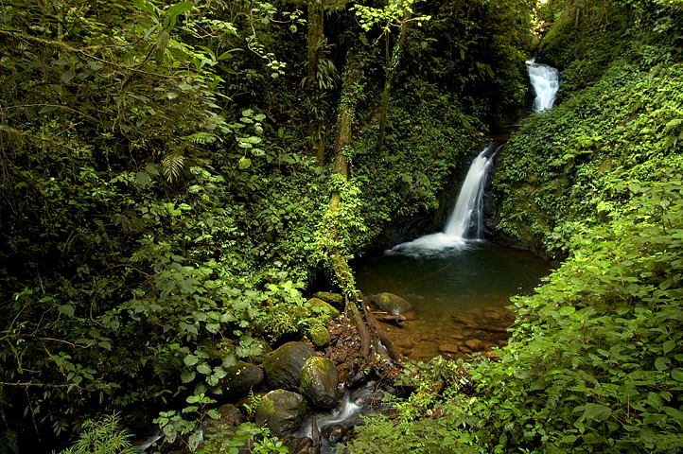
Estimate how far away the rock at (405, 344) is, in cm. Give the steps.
Edge pixels: (396, 345), (413, 341)
Physical span ≈ 31.0 cm
Span in pixels = √((413 − 396)² + (345 − 341)²) = 17 px
Focal length ≈ 330 px
Depth = focal length × physical span ÷ span in pixels = 330 × 31.0 ÷ 17 = 601.8 cm
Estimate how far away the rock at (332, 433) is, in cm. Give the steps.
Edge pixels: (320, 433), (346, 433)
Physical span ≈ 31.0 cm
Span in pixels = 346 − 320 = 26 px
Depth = focal length × physical span ÷ span in pixels = 330 × 31.0 ÷ 26 = 393.5 cm
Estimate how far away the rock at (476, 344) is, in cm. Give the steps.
Edge pixels: (465, 345), (484, 345)
Physical span ≈ 31.5 cm
Span in pixels = 484 − 465 = 19 px
Depth = focal length × physical span ÷ span in pixels = 330 × 31.5 ÷ 19 = 547.1 cm
